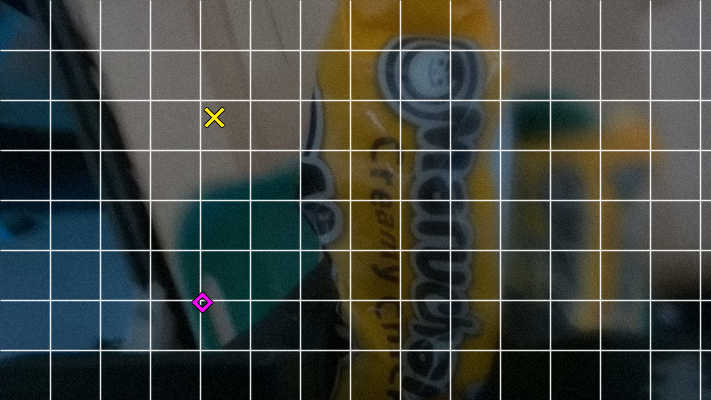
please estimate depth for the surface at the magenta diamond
It's 27.4 cm away.
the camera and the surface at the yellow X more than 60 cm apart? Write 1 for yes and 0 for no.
0
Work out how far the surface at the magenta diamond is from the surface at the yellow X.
Straight line: 12.8 cm.
